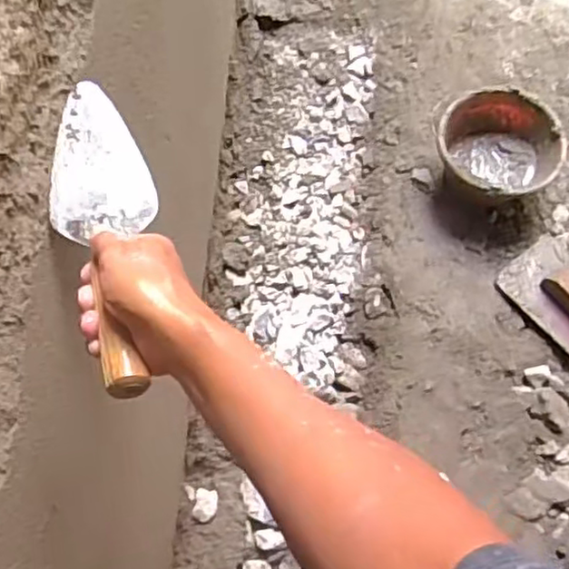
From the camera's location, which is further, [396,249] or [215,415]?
[396,249]

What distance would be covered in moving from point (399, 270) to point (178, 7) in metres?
0.666

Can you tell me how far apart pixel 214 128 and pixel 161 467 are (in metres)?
0.650

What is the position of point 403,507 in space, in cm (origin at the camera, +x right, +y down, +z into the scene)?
(6.5, 12.2, 35.5)

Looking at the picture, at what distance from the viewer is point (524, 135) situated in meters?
1.398

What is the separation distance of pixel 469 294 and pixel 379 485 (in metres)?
1.068

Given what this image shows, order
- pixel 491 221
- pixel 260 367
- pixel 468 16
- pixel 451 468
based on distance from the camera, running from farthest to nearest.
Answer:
1. pixel 468 16
2. pixel 491 221
3. pixel 451 468
4. pixel 260 367

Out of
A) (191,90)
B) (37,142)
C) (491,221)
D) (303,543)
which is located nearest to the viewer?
(303,543)

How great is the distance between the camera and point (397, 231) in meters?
1.422

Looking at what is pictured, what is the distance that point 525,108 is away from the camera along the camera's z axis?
135.4 cm

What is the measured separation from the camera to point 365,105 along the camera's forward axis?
154.9 centimetres

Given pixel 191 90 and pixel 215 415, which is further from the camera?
pixel 191 90

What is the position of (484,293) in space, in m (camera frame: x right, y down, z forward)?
(0.419, 0.020, 1.374)

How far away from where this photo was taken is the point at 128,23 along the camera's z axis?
79.2 centimetres

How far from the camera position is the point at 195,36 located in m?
1.162

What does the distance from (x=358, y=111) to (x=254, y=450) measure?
1.263m

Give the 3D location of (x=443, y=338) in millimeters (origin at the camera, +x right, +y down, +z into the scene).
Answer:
(327, 111, 1348)

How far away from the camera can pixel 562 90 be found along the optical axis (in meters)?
1.568

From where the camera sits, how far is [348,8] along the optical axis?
1.633 metres

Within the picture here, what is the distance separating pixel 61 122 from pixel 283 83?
3.438ft

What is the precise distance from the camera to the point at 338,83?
1580mm

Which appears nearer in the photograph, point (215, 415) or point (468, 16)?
point (215, 415)

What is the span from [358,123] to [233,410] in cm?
122.9
